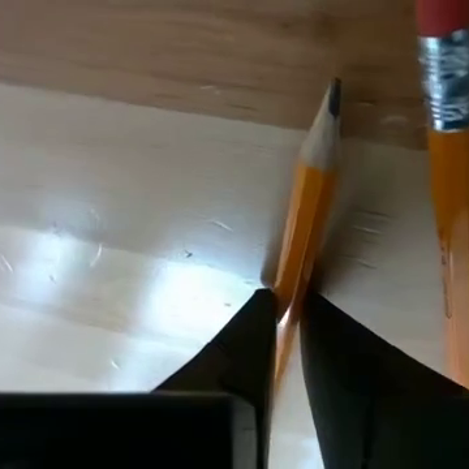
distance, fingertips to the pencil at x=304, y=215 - 0.032 metres
